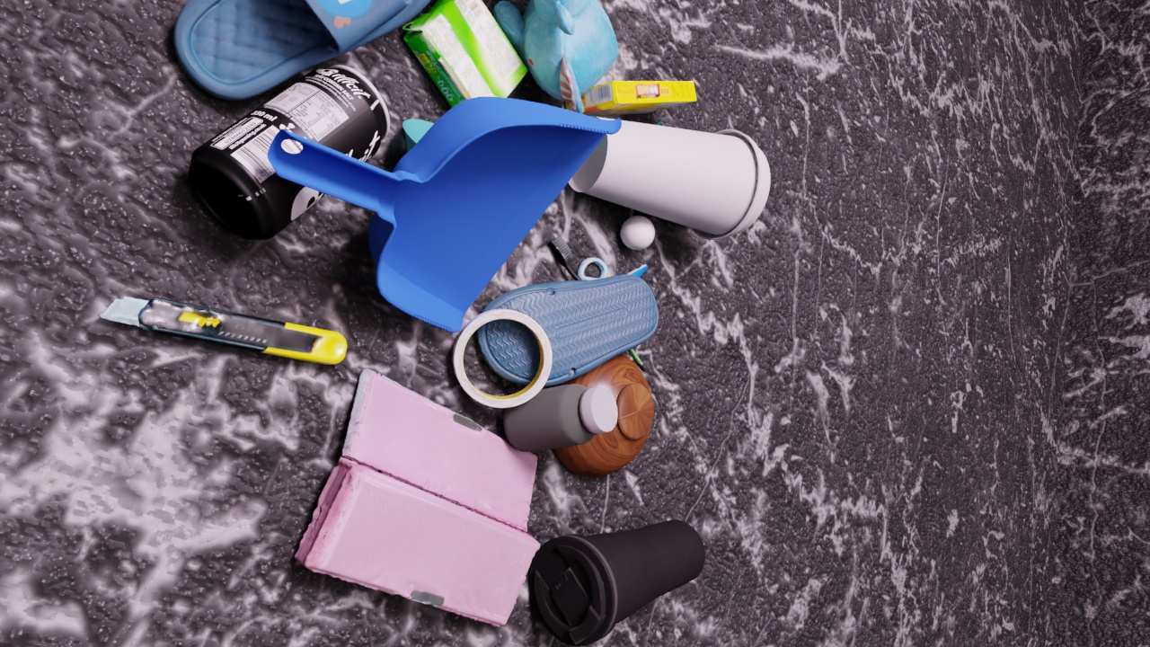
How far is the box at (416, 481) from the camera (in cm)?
74.3
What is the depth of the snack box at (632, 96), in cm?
94.5
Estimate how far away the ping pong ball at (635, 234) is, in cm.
96.6
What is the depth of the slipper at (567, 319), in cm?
85.9
